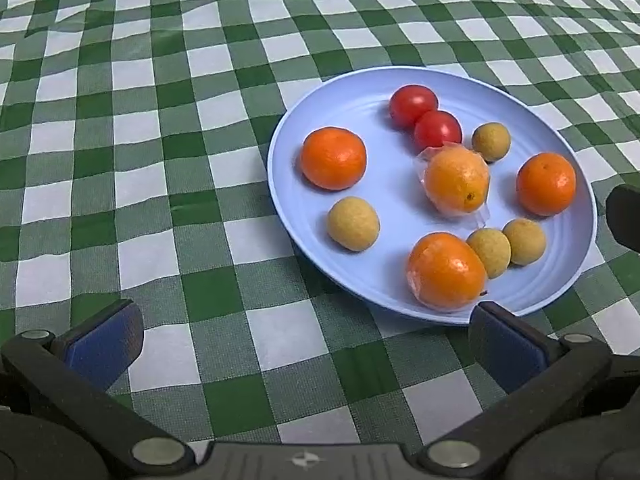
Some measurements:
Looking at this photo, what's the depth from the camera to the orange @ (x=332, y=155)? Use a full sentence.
In camera coordinates, the orange @ (x=332, y=155) has a depth of 28.4 centimeters.

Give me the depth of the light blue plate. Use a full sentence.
The light blue plate appears at a camera distance of 34.4 centimeters.

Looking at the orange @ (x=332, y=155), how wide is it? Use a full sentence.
Edge to edge, the orange @ (x=332, y=155) spans 3.8 centimeters.

